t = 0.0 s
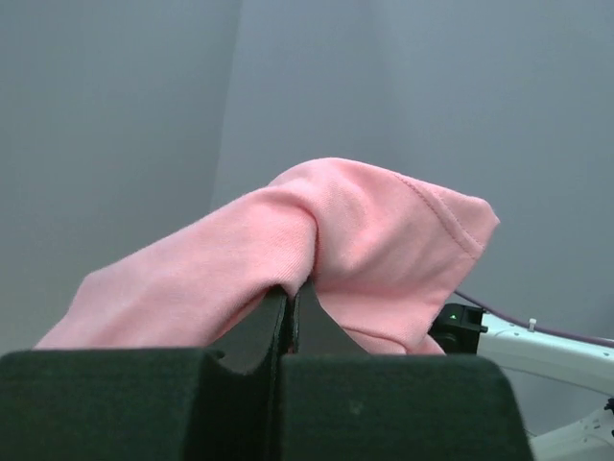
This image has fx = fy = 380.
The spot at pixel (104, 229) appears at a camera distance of 73.8 centimeters.
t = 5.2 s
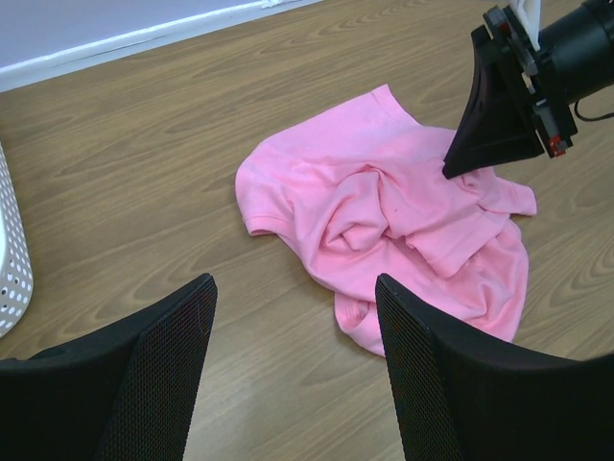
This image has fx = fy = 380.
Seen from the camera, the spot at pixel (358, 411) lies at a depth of 32.3 centimeters.
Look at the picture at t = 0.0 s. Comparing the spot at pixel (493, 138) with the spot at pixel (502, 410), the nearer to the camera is the spot at pixel (502, 410).
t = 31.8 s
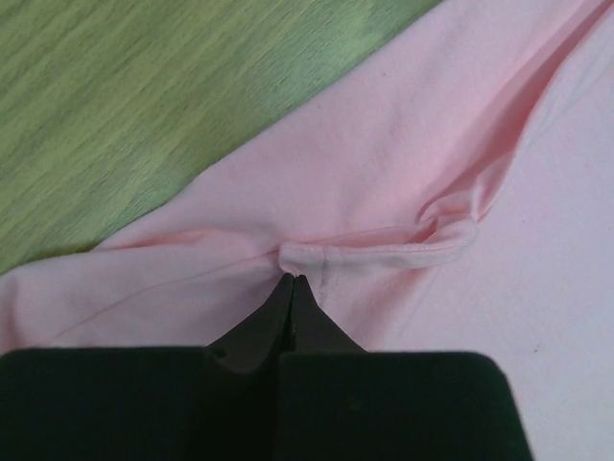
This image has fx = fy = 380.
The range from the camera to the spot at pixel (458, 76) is 15.0 centimeters.
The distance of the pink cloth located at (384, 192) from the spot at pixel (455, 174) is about 3.2 centimeters.
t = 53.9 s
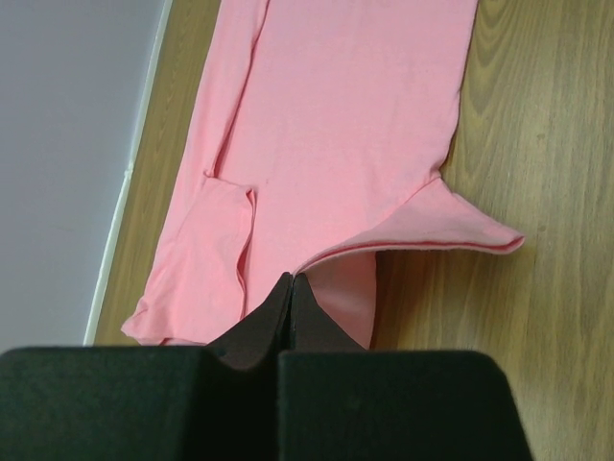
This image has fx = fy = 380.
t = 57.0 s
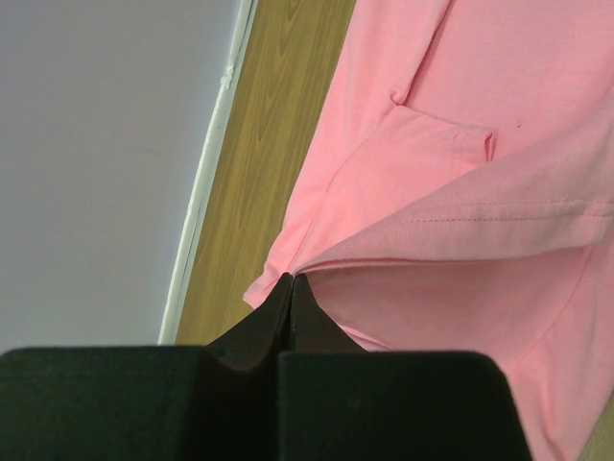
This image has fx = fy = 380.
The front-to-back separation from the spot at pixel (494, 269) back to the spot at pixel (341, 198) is 9.6 centimeters.
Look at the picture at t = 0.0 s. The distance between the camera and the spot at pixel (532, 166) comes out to 71.1 centimeters.
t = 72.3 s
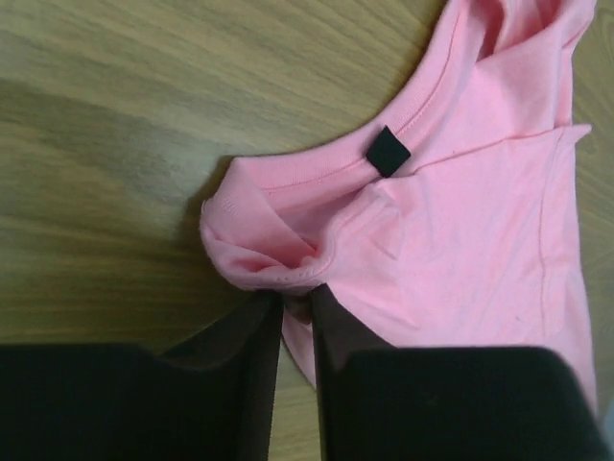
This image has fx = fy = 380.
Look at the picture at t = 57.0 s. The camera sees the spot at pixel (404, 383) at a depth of 3.2 centimeters.
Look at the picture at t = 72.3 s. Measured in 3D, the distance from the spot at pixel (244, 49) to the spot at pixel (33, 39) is 5.8 centimeters.
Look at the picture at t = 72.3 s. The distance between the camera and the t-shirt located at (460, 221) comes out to 20.5 centimeters.
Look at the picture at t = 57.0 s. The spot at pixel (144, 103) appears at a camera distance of 42.1 centimeters.
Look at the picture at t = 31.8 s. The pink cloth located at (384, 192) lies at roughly 15.2 centimeters from the camera.
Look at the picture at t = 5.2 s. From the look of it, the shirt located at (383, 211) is 35.8 centimeters from the camera.
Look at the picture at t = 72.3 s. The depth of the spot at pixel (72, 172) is 10.4 centimeters.
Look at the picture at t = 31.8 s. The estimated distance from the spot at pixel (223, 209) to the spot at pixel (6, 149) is 7.6 centimeters.
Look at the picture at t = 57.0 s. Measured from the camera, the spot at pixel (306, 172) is 34.5 centimeters away.
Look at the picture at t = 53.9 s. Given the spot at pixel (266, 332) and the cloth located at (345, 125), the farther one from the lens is the cloth located at (345, 125).
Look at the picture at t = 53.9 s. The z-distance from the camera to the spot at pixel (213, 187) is 43.1 centimeters.
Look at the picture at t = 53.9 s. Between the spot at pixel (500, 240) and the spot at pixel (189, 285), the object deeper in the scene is the spot at pixel (189, 285).
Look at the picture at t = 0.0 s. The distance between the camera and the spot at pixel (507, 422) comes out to 3.0 centimeters.
